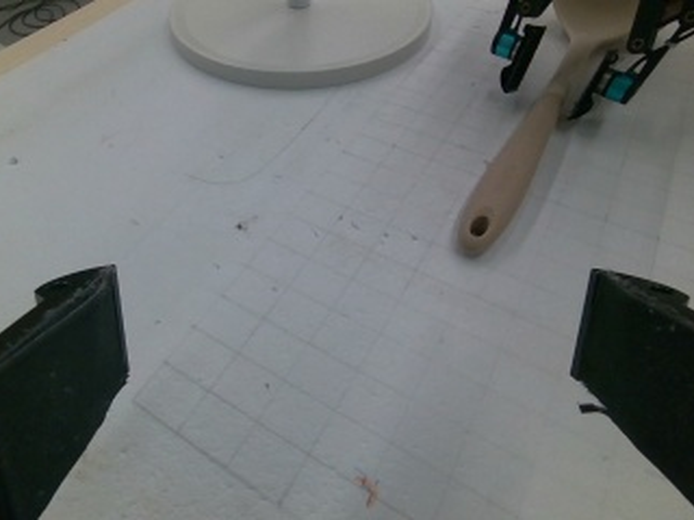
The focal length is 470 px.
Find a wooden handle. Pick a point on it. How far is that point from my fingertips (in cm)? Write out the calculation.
Where the fingertips would meet: pixel (344, 286), depth ≈ 11.2 cm
Wooden handle: pixel (495, 200), depth ≈ 23.2 cm
Ahead = object depth - fingertip depth = 23.2 - 11.2 = 12.0 cm
Right of the fingertips ≈ 8.6 cm
Down from the fingertips ≈ -3.5 cm
Straight-line distance = √(ahead² + right² + down²) = √(12.0² + 8.6² + (-3.5)²) = 15.2 cm
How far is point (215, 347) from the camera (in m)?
0.20
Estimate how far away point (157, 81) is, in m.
0.34
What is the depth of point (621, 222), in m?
0.24
